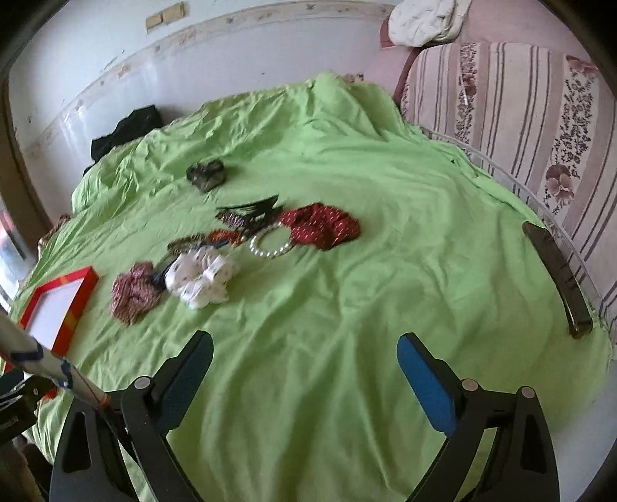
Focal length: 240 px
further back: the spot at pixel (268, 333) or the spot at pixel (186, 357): spot at pixel (268, 333)
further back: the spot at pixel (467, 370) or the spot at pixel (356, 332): spot at pixel (356, 332)
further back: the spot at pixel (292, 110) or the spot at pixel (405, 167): spot at pixel (292, 110)
